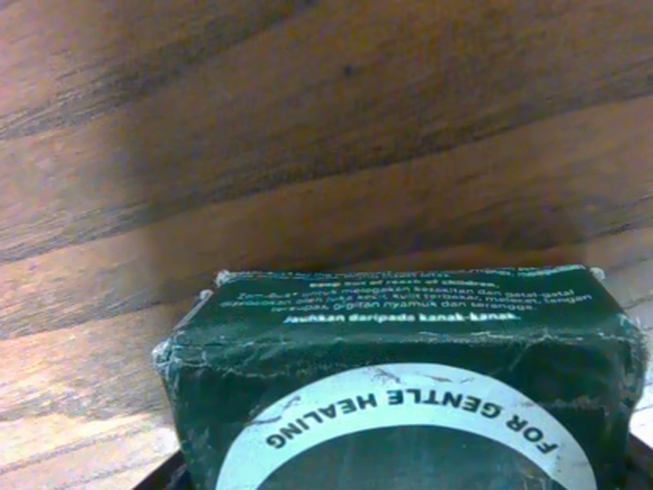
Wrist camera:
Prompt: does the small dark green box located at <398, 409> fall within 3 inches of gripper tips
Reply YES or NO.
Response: YES.

